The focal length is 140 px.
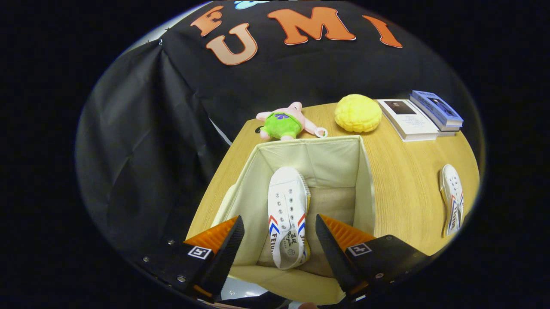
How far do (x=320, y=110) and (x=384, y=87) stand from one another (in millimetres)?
418

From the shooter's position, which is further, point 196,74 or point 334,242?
point 196,74

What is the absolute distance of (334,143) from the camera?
0.724 ft

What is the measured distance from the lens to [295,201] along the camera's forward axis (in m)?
0.225

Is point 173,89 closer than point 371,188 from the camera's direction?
No

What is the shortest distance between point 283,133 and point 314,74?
442 millimetres

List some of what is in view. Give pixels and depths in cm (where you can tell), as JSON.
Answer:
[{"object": "white canvas shoe", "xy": [287, 214]}, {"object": "yellow round plush", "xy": [357, 113], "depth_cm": 35.1}, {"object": "cream fabric storage box", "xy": [365, 180], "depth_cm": 17.3}]

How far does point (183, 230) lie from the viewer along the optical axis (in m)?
0.589

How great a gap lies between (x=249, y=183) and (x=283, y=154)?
0.090 m

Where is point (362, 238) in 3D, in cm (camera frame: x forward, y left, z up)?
(7.9, -6.5, -7.0)

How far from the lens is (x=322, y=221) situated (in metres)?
0.125

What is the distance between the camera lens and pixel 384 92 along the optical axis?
1.678 feet

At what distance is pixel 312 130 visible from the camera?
48.7cm

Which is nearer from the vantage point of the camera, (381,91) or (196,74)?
(381,91)

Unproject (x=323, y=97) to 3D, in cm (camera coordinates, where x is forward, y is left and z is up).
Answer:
(67.1, -24.2, 39.1)

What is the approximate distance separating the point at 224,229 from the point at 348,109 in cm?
44.9

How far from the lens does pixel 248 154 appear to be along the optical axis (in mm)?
575

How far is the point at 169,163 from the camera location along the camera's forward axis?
611 millimetres
